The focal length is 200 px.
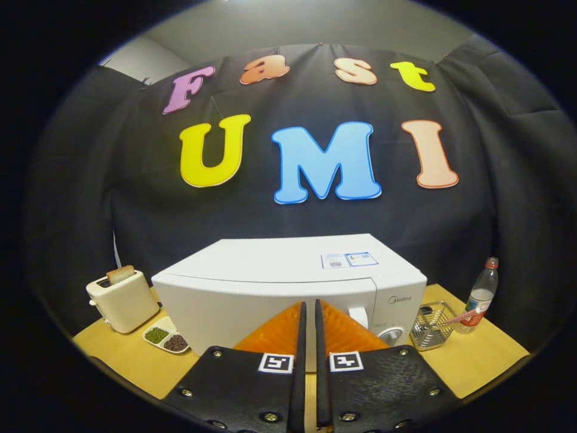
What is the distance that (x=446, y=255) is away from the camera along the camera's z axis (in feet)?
1.55

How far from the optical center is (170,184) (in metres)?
0.70

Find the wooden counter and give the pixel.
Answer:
(479,361)

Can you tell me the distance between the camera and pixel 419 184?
51.6 centimetres

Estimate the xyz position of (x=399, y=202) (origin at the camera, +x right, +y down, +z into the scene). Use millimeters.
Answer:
(340, -54, 539)

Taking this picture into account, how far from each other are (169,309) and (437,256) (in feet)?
2.31

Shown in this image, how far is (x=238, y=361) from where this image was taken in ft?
0.20

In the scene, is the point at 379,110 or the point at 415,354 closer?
the point at 415,354

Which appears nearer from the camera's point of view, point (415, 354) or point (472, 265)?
point (415, 354)

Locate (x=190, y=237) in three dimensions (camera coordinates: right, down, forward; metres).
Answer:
(-0.378, 0.089, 0.688)

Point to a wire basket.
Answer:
(431, 328)

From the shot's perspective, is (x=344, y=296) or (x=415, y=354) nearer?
(x=415, y=354)

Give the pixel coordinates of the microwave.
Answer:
(282,282)

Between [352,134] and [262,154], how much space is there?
1.038ft

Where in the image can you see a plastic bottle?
(479, 297)

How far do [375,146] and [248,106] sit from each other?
52.2 cm

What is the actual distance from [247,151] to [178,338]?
27.63 inches

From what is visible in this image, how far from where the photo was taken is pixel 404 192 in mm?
534

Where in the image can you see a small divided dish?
(165, 339)

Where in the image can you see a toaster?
[122,299]

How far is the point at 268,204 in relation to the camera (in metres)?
0.65

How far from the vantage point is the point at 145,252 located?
0.71 metres

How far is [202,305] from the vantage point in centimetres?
20.4
